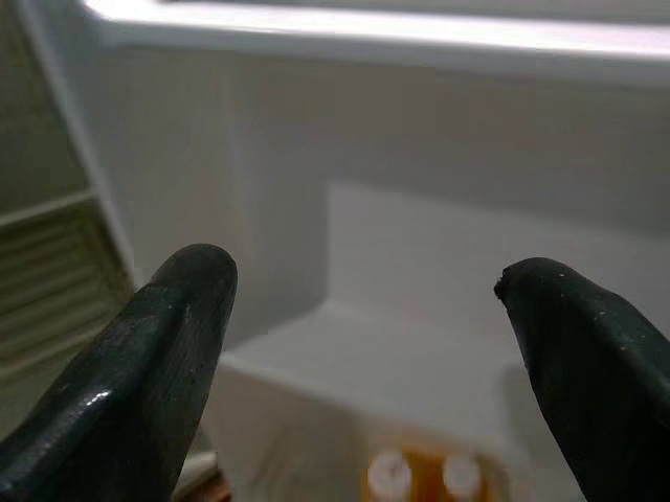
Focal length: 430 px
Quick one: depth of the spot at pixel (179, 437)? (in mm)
Its depth is about 70mm.
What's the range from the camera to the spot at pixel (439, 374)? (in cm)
Looks like 23.9cm.
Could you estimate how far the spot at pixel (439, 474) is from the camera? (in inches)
I'd say 13.7in.
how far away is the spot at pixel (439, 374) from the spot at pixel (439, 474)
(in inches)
Looks like 6.3in.
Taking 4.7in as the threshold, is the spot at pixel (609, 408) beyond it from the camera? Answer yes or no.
No
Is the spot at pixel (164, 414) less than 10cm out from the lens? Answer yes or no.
Yes
